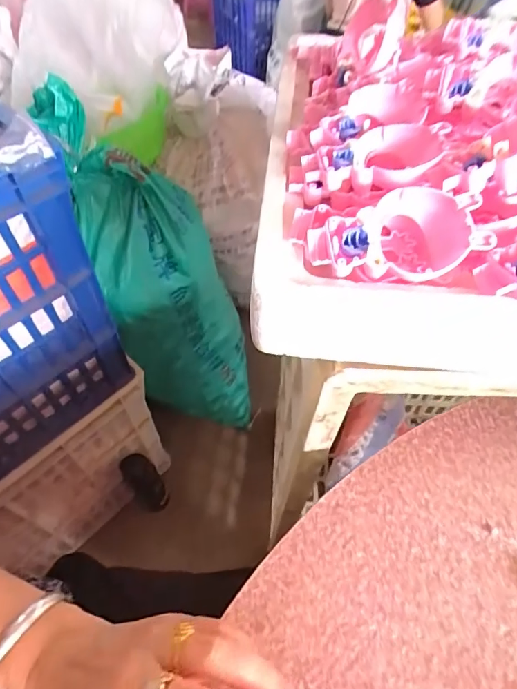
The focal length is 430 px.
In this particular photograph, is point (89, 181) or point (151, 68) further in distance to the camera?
point (151, 68)

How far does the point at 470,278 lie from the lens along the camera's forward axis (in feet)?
0.868

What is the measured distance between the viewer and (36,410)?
66.0 centimetres

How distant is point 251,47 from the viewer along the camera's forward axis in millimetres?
2184

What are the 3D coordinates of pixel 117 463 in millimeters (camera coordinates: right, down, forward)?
(-303, 257, 930)

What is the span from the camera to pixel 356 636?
274 millimetres

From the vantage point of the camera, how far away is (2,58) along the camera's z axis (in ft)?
3.368

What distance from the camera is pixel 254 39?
2.138m

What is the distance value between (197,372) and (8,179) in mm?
631

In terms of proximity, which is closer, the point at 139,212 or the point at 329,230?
the point at 329,230

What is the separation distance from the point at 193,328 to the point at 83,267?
37.1 centimetres

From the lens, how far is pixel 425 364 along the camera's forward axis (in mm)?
275

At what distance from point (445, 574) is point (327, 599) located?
3.31 inches

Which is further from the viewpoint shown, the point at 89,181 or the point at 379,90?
the point at 89,181

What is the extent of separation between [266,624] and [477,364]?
0.699 feet

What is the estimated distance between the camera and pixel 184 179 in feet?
3.176

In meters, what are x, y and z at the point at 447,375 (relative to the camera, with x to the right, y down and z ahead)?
(0.122, 0.020, 0.278)

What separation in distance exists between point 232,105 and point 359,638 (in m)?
0.928

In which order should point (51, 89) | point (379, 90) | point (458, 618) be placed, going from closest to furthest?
1. point (458, 618)
2. point (379, 90)
3. point (51, 89)

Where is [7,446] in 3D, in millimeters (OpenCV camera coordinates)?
(-375, 153, 646)

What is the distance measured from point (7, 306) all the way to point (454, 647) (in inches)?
20.85

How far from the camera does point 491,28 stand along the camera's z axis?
399 mm

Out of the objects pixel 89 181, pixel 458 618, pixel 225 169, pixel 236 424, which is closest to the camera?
pixel 458 618
